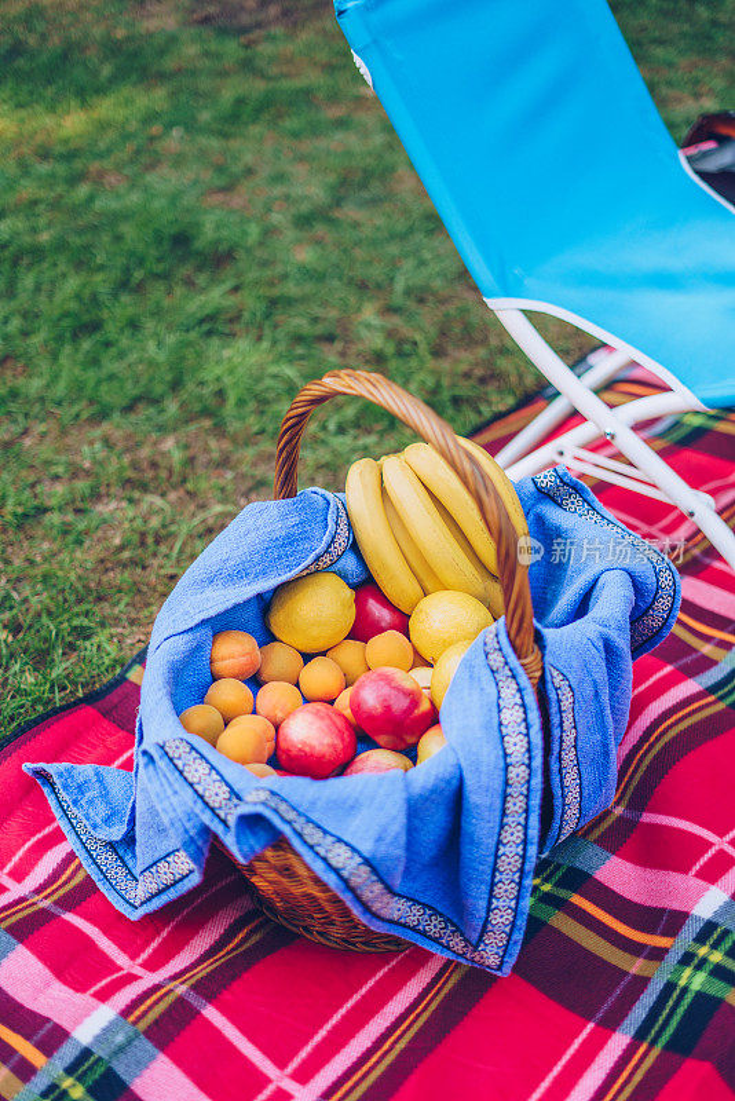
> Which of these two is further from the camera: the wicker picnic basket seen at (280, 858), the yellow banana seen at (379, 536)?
the yellow banana
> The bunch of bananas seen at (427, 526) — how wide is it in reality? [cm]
around 14.5cm
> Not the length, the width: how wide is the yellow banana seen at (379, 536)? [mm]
around 30mm
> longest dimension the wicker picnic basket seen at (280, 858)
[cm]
around 39.3cm
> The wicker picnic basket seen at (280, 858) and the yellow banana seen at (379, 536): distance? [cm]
around 29.6cm
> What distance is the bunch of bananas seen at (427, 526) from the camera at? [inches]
around 37.8in
